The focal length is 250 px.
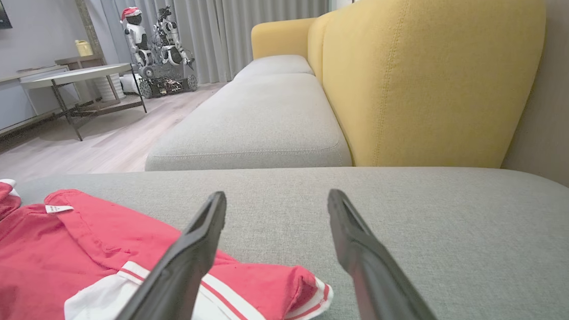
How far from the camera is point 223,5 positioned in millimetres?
3374

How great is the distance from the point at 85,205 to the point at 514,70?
2.483 feet

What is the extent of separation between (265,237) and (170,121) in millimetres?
2111

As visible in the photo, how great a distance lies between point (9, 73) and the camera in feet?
6.927

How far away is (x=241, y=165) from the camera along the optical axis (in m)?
0.637

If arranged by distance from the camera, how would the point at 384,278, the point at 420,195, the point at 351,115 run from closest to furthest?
the point at 384,278 → the point at 420,195 → the point at 351,115

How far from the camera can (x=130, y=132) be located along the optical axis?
6.359 ft

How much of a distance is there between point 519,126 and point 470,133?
11.2cm

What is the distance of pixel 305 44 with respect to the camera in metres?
2.677

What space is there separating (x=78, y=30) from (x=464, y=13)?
3.889 m

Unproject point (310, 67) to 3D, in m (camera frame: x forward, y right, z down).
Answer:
(1.974, 0.191, -0.702)

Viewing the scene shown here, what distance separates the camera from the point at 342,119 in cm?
81.9

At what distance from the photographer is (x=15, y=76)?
186.2 centimetres

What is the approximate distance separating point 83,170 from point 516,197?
5.907 feet

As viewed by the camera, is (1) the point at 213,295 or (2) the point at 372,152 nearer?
(1) the point at 213,295

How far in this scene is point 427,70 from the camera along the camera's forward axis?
48.2cm

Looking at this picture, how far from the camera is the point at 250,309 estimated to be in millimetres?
177

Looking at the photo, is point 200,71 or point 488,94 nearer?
point 488,94

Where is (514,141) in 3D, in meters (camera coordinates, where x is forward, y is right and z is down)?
(0.546, 0.491, -0.040)

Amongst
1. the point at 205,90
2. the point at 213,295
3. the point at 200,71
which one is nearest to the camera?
the point at 213,295

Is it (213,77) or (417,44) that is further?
(213,77)

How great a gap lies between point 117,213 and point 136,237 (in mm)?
71

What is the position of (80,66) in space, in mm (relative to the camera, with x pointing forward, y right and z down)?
(2441, -2043, -943)
